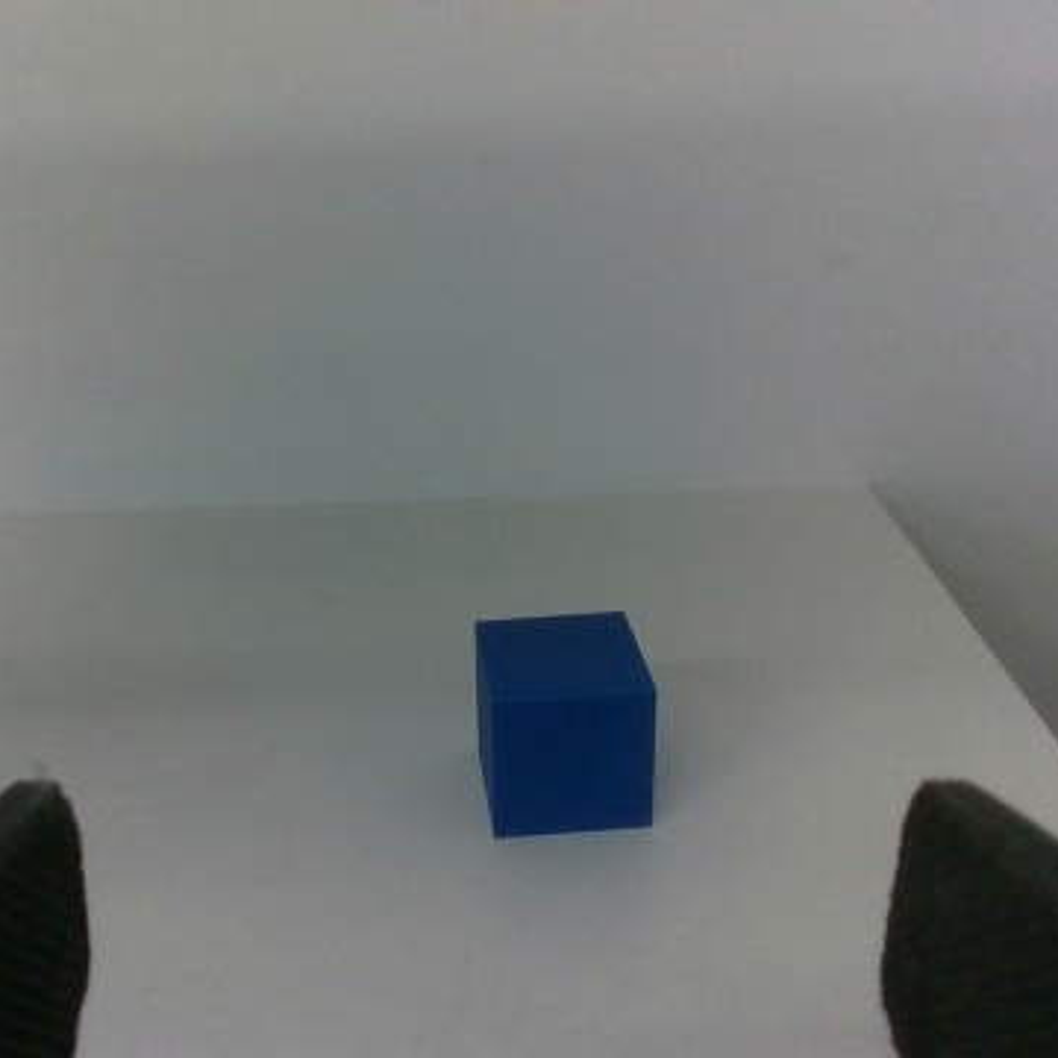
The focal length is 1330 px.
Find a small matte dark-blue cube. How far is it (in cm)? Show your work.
Position in the image: (565, 680)
Edge pixels: (560, 618), (574, 829)
Size in the image = sqrt((574 - 560)^2 + (829 - 618)^2) = 211 px
Physical size ≈ 6.6 cm
Distance from the camera = focal length * physical size / size in the image = 1330 * 6.6 / 211 = 41.6 cm
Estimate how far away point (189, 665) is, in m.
0.525
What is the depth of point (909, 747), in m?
0.464
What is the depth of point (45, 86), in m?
0.583
